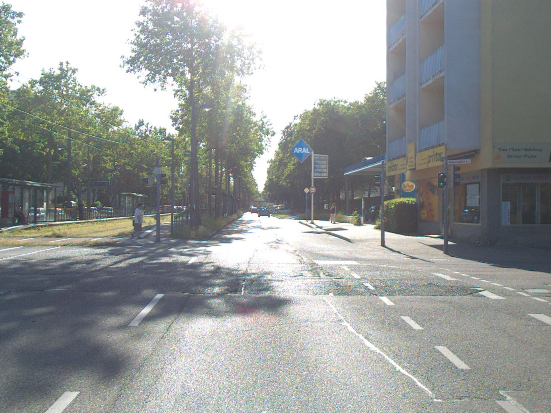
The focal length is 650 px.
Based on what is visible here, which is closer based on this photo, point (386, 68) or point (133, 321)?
point (133, 321)

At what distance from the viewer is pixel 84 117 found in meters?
49.7

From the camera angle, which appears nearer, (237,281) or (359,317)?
(359,317)

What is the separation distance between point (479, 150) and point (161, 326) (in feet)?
70.9

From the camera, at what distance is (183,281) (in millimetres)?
12448

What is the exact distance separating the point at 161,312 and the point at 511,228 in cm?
2138

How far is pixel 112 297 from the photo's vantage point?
10.3 meters

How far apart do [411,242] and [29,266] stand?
16.9 meters

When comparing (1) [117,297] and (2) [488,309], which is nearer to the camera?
(2) [488,309]

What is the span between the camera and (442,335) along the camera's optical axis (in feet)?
25.4

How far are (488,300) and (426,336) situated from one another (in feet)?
11.0

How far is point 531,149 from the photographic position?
25.9 m

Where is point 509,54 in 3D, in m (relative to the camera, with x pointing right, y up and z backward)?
(9.24, 5.72, -25.77)

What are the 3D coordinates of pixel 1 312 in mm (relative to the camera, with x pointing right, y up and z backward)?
(-3708, -1365, -8749)

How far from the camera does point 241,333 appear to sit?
25.1 ft

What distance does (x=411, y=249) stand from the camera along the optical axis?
82.6ft

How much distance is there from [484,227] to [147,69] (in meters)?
19.6

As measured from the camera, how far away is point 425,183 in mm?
35004

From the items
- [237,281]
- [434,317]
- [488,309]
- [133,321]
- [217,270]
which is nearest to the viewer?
[133,321]

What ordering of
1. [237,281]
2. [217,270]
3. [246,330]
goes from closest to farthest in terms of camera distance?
[246,330]
[237,281]
[217,270]

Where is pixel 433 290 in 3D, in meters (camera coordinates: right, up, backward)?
(2.81, -1.44, -11.68)

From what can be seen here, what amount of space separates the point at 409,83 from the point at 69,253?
19832 millimetres

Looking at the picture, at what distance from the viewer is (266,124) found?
7258 cm
